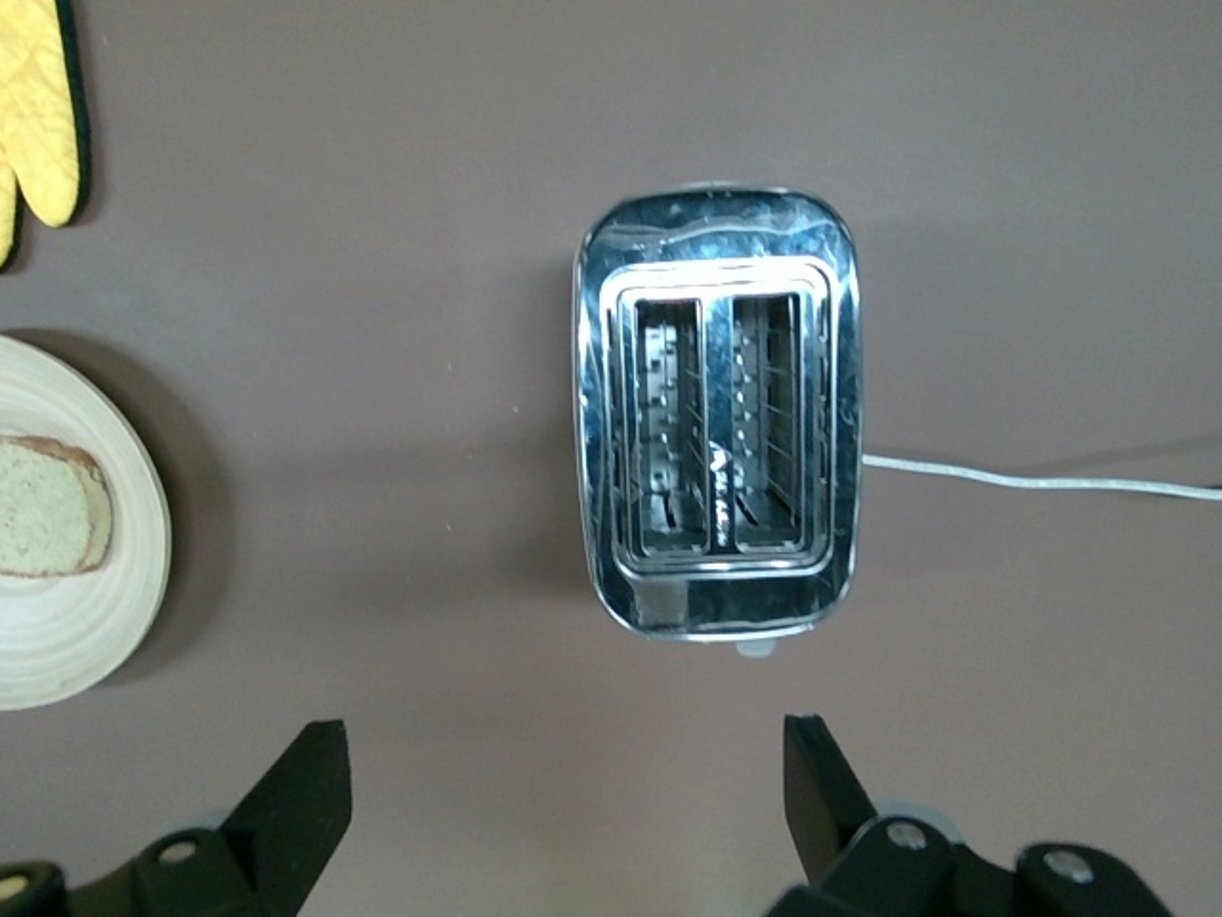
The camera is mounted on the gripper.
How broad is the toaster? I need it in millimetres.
153 millimetres.
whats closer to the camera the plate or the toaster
The toaster.
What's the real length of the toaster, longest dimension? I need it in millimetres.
252 millimetres.
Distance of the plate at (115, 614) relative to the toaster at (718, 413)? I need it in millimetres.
513 millimetres.
